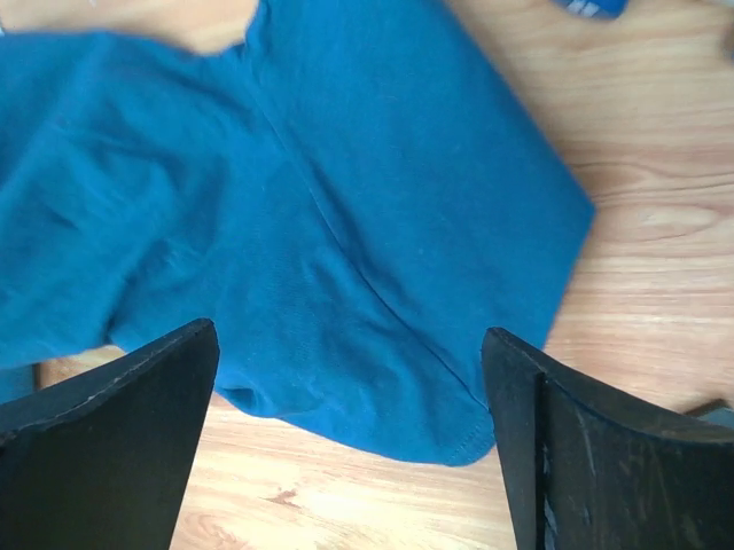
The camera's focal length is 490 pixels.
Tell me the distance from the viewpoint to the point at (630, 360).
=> Its depth is about 20.5 cm.
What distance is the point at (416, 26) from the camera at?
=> 19.2 cm or so.
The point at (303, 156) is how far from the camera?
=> Somewhere near 23.7 cm.
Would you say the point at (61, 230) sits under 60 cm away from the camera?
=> yep
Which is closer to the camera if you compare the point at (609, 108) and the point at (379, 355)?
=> Closer: the point at (609, 108)
